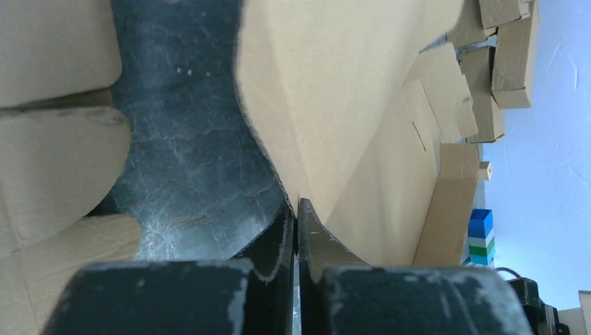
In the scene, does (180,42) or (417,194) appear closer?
(180,42)

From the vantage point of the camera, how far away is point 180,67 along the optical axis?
199 mm

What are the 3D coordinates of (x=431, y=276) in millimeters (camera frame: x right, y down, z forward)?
(14, 12, 33)

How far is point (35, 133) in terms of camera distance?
13.1 cm

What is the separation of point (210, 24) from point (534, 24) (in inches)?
24.35

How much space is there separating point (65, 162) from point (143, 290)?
0.138m

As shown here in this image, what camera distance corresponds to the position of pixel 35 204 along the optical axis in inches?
5.15

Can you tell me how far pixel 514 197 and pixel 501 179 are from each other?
0.049 meters

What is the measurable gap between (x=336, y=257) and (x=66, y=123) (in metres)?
0.136

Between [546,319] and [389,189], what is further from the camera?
[389,189]

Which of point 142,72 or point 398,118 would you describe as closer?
point 142,72

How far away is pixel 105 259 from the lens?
15.5 centimetres

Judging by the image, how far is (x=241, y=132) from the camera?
23.2 cm

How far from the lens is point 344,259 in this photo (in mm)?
78

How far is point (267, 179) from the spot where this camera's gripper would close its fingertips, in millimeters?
103

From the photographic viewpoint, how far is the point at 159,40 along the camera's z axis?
0.190m

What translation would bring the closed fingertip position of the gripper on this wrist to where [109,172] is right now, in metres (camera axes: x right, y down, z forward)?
(-0.090, -0.017, -0.006)

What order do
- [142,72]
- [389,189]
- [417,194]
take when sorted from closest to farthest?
[142,72], [389,189], [417,194]

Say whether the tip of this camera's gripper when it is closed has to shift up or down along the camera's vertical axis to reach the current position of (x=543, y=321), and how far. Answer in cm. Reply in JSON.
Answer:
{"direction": "down", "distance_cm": 9.3}

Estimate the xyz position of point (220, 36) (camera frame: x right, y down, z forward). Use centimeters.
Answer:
(-5.9, -9.7, 22.0)

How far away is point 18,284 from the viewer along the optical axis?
0.444ft

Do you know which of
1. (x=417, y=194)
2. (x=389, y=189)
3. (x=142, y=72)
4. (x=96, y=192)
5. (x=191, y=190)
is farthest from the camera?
(x=417, y=194)

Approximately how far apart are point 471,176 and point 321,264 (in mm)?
478

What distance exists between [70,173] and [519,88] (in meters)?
0.636

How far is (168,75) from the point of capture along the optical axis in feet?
0.635

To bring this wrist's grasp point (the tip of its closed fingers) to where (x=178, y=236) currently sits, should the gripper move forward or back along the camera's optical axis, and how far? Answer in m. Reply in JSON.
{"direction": "forward", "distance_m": 0.047}

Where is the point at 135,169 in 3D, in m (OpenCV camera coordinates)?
(-0.098, 0.001, 0.179)
